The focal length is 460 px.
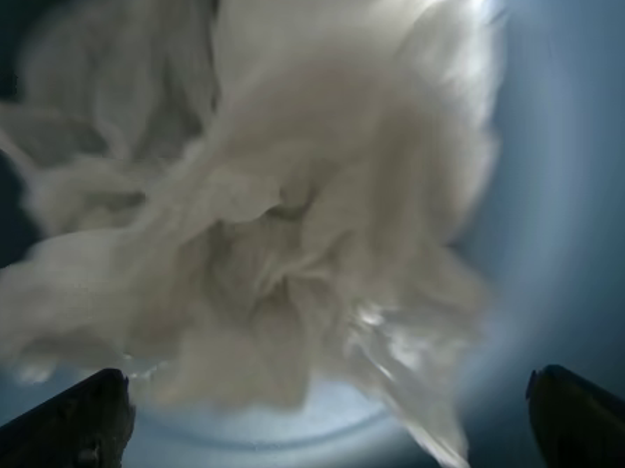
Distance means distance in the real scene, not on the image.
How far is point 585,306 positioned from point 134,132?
0.373 feet

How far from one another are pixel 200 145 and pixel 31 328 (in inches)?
2.01

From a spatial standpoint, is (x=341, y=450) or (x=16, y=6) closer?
(x=16, y=6)

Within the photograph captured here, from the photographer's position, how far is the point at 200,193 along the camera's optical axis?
9.4 cm

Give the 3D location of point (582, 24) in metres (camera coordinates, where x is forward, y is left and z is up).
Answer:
(0.092, -0.057, 0.044)

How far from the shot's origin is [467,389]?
123 mm

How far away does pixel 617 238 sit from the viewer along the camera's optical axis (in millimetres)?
107

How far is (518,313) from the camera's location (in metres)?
0.120

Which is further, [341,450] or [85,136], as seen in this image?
[341,450]

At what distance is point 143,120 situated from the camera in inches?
3.63

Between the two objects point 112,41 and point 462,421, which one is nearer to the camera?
point 112,41

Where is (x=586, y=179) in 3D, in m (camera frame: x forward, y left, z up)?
(0.108, -0.067, 0.013)

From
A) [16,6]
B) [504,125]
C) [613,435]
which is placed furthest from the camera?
[504,125]

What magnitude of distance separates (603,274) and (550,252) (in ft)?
0.043

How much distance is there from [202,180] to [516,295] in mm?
86

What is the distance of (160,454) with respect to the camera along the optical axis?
115mm

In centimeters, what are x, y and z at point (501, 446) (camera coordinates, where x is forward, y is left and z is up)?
(11.8, -5.0, -5.6)

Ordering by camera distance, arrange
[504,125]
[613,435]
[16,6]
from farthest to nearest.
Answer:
[504,125], [16,6], [613,435]

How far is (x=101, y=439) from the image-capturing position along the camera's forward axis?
8.9cm

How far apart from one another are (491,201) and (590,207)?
0.024 m

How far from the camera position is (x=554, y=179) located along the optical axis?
0.364 feet

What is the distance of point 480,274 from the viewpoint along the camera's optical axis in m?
0.118

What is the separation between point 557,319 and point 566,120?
0.050 meters
